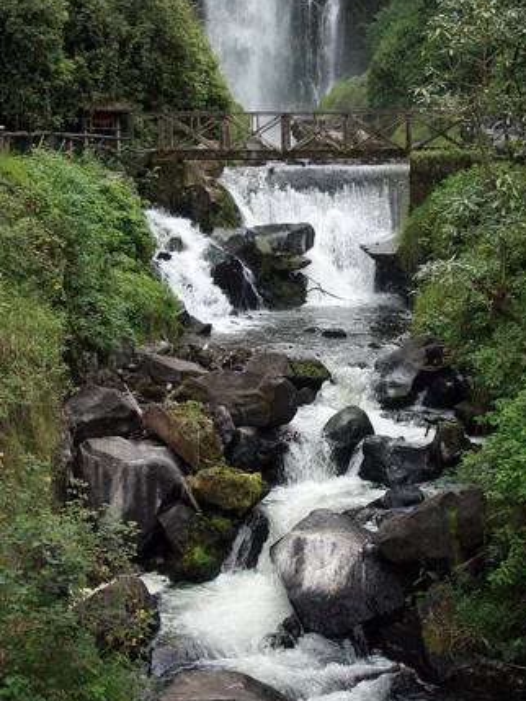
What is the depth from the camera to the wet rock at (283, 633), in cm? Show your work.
Edges: (297, 619), (271, 646)
True span across the line of sight ≈ 33.0 cm
Span in pixels = √((297 - 271)² + (646 - 619)²) = 37 px
Focal length ≈ 920 px
Distance from the camera = focal length · true span / span in pixels = 920 · 33.0 / 37 = 820.5 cm
